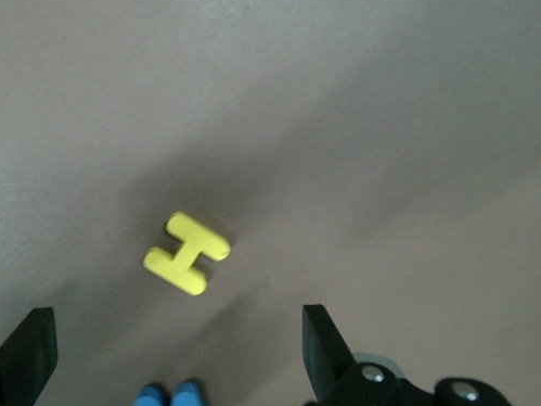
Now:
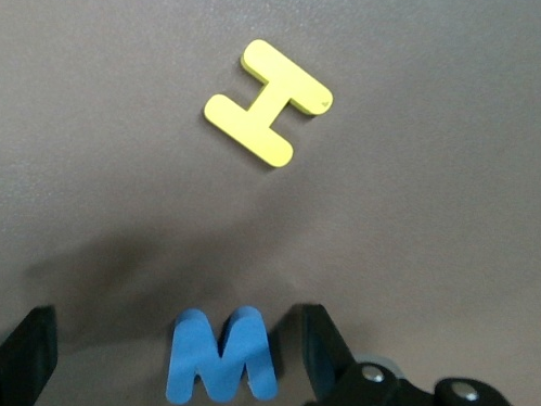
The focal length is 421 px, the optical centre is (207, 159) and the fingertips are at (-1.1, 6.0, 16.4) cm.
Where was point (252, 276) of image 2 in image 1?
[186, 362]
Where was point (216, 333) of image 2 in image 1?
[164, 401]
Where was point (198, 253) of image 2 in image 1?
[146, 348]
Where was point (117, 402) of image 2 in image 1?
out of view
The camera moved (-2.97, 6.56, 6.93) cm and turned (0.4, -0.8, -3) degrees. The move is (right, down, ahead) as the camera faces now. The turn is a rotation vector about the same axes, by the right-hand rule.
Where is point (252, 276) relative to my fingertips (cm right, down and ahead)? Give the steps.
Match in image 1: (186, 362)
Lens distortion: small
With the camera's turn undone = (186, 362) rotated by (-0.4, 0.8, 3) degrees = (181, 364)
Shift in y = 364 − 276 = 88 px
Pixels from centre = 364 − 159 = 205 px
Depth = (focal length × move down − pixels from centre × move ahead) ÷ shift = (421 × 6.56 − 205 × 6.93) ÷ 88 = (2761.76 − 1420.65) ÷ 88 = 1341.11 ÷ 88 = 15.2 cm
Right of the camera = (x − centre x) × depth ÷ focal length = (252 − 207) × 15.2 ÷ 421 = 1.6 cm
Down from the camera = (y − centre y) × depth ÷ focal length = (276 − 159) × 15.2 ÷ 421 = 4.2 cm
Offset = (right, down, depth) − fingertips = (1.6, 4.2, 15.2) − (-1.1, 6.0, 16.4) = (2.7, -1.8, -1.2) cm
Would closing now pinch that exact spot? no
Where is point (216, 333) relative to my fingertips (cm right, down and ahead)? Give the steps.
Match in image 1: (164, 401)
Lens distortion: small
With the camera's turn undone = (164, 401) rotated by (-0.4, 0.8, 3) degrees = (157, 402)
Shift in y = 402 − 333 = 69 px
Pixels from centre = 402 − 159 = 243 px
Depth = (focal length × move down − pixels from centre × move ahead) ÷ shift = (421 × 6.56 − 243 × 6.93) ÷ 69 = (2761.76 − 1683.99) ÷ 69 = 1077.77 ÷ 69 = 15.6 cm
Right of the camera = (x − centre x) × depth ÷ focal length = (216 − 207) × 15.6 ÷ 421 = 0.3 cm
Down from the camera = (y − centre y) × depth ÷ focal length = (333 − 159) × 15.6 ÷ 421 = 6.4 cm
Offset = (right, down, depth) − fingertips = (0.3, 6.4, 15.6) − (-1.1, 6.0, 16.4) = (1.4, 0.4, -0.8) cm
Would closing now pinch that exact spot? yes
